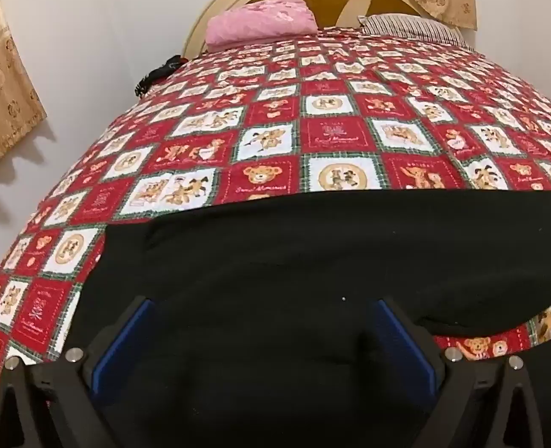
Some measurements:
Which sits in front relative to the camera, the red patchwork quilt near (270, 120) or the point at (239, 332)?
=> The point at (239, 332).
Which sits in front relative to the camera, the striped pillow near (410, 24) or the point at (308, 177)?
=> The point at (308, 177).
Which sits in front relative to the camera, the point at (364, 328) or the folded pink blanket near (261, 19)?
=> The point at (364, 328).
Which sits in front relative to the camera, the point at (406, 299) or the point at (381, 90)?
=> The point at (406, 299).
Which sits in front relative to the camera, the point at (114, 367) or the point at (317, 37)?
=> The point at (114, 367).
